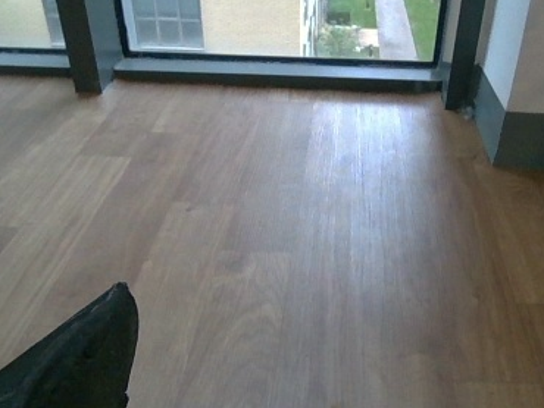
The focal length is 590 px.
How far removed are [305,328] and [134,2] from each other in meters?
1.112

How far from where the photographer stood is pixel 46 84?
56.40 inches

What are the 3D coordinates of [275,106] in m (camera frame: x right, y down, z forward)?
(0.010, -0.216, 1.288)

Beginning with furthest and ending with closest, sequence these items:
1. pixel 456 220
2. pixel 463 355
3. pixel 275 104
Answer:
pixel 275 104, pixel 456 220, pixel 463 355

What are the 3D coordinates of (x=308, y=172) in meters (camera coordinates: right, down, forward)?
(0.066, -0.057, 1.051)

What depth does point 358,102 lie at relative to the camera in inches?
51.24

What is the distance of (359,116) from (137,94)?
51.3cm

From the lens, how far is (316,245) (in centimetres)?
87.9

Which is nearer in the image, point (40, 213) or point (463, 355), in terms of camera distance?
point (463, 355)

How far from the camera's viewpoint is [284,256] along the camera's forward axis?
86.4 centimetres

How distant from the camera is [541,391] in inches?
25.94

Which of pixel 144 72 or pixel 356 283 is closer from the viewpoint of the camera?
pixel 356 283

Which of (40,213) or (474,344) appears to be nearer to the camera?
(474,344)

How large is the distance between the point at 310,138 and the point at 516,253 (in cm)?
46.8

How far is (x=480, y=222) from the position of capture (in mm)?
911

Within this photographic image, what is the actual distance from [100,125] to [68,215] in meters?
0.319

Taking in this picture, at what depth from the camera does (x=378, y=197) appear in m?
0.981

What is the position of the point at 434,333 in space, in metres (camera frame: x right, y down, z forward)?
(0.206, 0.164, 0.732)

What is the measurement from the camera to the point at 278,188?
3.321 feet

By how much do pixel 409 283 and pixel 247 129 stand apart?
53.2 centimetres

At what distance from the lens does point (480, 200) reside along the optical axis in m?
0.962

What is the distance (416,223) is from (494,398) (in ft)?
1.060

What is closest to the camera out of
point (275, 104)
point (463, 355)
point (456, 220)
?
point (463, 355)
